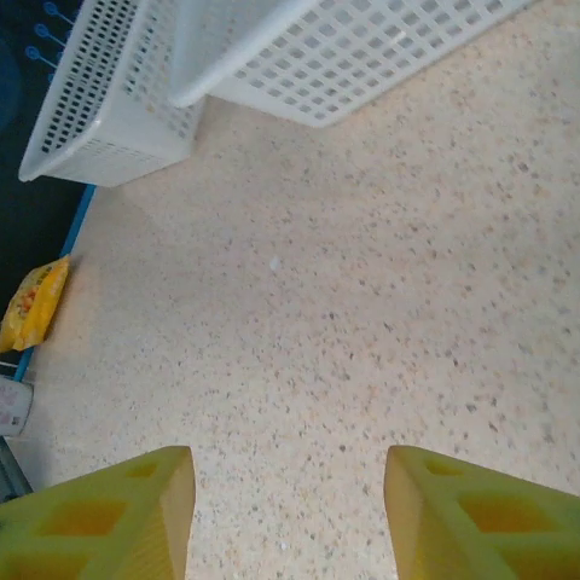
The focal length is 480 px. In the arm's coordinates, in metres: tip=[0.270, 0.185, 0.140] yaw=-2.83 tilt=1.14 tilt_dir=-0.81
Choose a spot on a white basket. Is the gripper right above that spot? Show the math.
White basket: pixel (106, 129)
Spot straight below the gripper: (528, 505)
Offset right in the picture ≈ -0.234 m
Offset up in the picture ≈ 0.297 m
Picture right, in the arm's axes = (cos(yaw), sin(yaw)) = (cos(-2.83), sin(-2.83)) = (-0.952, -0.307)
Picture up, in the arm's axes = (-sin(yaw), cos(yaw)) = (0.307, -0.952)
Move = offset right · picture right + offset up · picture up = -0.234 · (-0.952, -0.307) + 0.297 · (0.307, -0.952) = (0.314, -0.211) m
New position = tip + move = (0.270, 0.185) + (0.314, -0.211) = (0.584, -0.026) m
Length of the move = √(0.314² + (-0.211)²) = 0.378 m
Lined up (within 0.02 m)? 0.378 ≥ 0.02, so no
